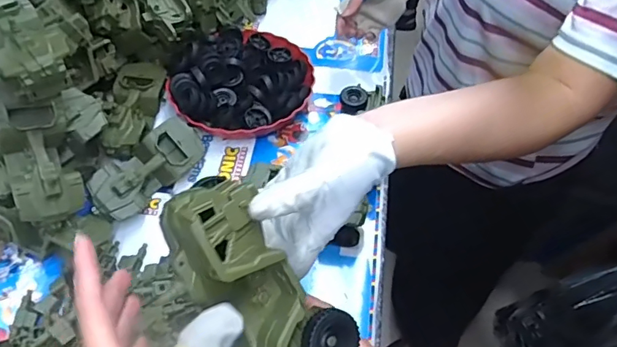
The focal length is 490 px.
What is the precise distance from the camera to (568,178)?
4.062ft

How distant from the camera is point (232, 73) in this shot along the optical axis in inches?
32.78

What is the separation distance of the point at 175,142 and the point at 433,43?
40.2 cm

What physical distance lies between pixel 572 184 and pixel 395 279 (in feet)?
1.667

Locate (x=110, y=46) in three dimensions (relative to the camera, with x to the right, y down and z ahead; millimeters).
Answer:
(-310, -199, 773)

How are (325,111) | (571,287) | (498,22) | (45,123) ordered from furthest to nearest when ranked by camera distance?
(571,287)
(325,111)
(45,123)
(498,22)

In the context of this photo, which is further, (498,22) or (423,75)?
(423,75)

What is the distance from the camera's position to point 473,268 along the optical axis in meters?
1.399

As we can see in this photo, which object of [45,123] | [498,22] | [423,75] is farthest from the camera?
[423,75]

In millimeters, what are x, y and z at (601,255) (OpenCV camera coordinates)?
(748, 210, 1255)

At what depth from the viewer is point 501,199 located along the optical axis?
4.438ft

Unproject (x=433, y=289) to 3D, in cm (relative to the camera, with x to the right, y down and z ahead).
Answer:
(34.5, 31.9, 136.0)

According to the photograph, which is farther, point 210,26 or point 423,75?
point 210,26

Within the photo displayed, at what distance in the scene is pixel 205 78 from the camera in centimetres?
79.3

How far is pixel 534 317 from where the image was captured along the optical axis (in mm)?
1199

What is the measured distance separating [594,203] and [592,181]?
61 mm

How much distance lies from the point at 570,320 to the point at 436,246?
39.8 cm

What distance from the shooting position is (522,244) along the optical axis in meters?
1.358

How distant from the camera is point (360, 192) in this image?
1.174 feet

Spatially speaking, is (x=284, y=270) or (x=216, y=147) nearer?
(x=284, y=270)

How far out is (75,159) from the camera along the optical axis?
2.352ft

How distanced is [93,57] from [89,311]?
570 millimetres

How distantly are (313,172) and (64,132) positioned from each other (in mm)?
449
